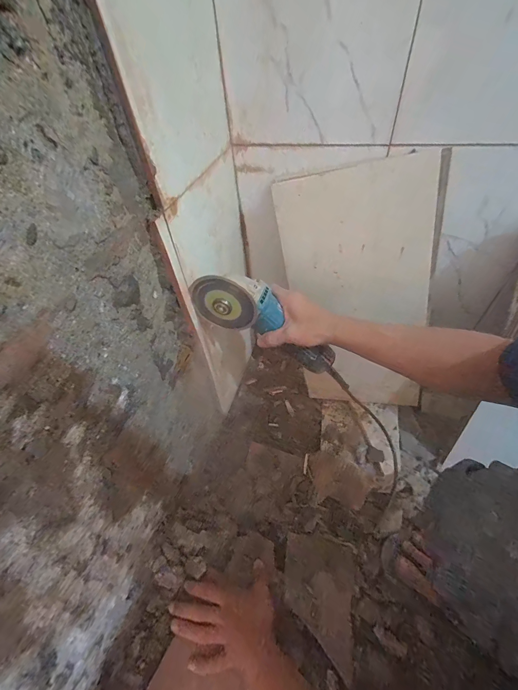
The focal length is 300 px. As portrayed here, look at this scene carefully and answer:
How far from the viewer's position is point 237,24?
393 mm

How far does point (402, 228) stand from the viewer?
47.9cm

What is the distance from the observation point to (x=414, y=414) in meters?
0.706

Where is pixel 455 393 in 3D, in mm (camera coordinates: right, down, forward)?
(280, 69, 424)

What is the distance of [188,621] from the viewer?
463mm

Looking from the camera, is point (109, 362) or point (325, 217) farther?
point (325, 217)

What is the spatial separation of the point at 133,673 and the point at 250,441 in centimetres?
41.0

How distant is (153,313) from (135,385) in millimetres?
99

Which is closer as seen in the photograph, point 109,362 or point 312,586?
point 109,362

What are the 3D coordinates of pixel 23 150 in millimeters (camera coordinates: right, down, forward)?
(-171, -142, 216)

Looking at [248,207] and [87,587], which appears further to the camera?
[248,207]

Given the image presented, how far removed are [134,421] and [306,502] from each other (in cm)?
39.9

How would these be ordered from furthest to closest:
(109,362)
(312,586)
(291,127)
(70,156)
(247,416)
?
(247,416)
(312,586)
(291,127)
(109,362)
(70,156)

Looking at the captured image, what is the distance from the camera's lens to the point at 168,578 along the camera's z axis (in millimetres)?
516

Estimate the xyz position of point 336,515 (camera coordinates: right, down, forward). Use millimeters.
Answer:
(154, 337, 587)

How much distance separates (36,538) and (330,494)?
1.644ft

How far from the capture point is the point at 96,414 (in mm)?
330

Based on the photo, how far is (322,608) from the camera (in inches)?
19.53

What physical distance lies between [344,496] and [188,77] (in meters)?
0.731

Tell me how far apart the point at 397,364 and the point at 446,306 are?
0.265m

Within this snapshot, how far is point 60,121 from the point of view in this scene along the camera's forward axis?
0.779 ft

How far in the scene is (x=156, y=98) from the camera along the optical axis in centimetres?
31.9

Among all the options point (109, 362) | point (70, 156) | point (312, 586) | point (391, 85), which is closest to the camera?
point (70, 156)
